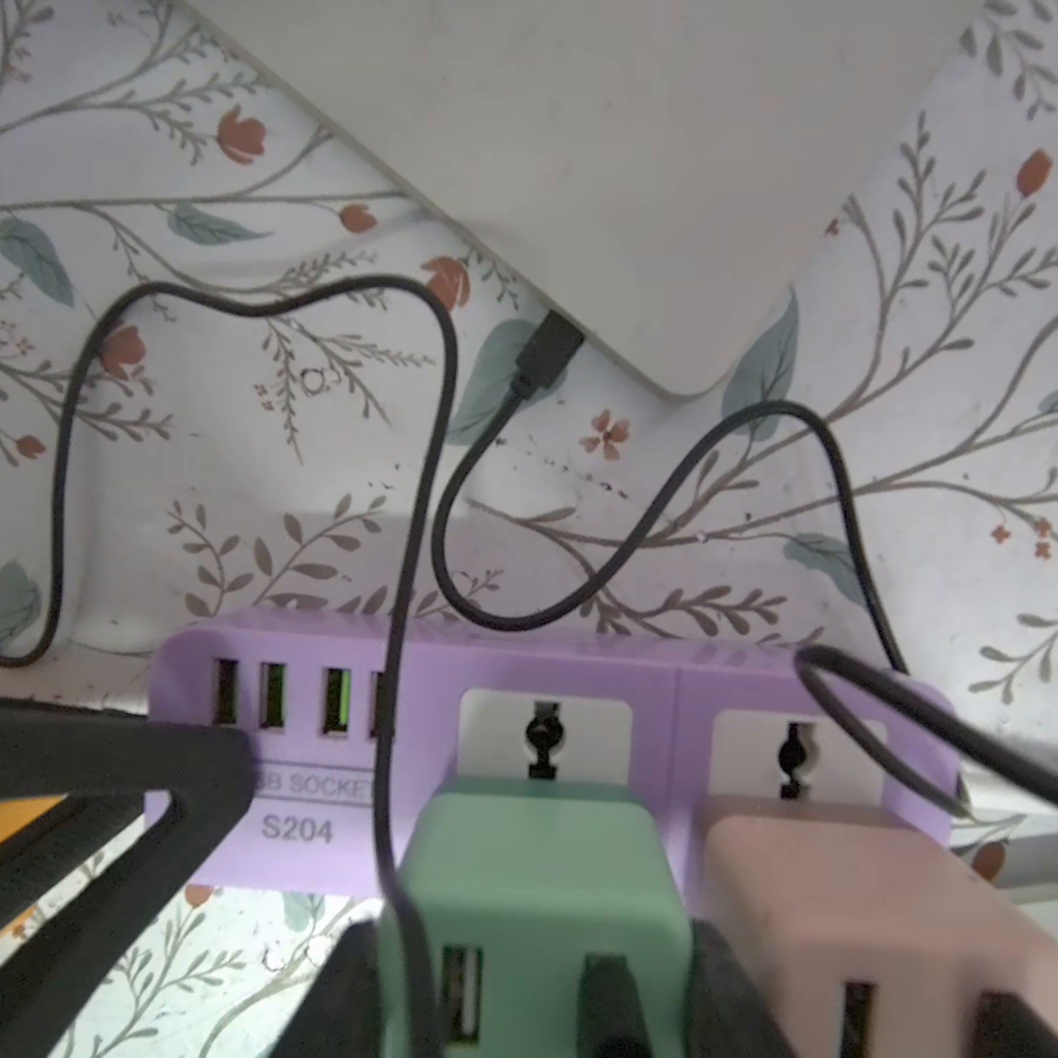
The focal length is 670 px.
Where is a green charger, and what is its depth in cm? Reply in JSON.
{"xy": [535, 875], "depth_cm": 9.1}
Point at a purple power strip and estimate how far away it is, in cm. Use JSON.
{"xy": [303, 837], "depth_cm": 13.2}
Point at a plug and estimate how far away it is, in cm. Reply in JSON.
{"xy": [875, 940], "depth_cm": 9.1}
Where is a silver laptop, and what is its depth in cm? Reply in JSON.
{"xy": [642, 147], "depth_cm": 14.7}
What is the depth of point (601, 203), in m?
0.147
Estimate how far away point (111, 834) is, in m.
0.127
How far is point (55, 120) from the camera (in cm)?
15.4
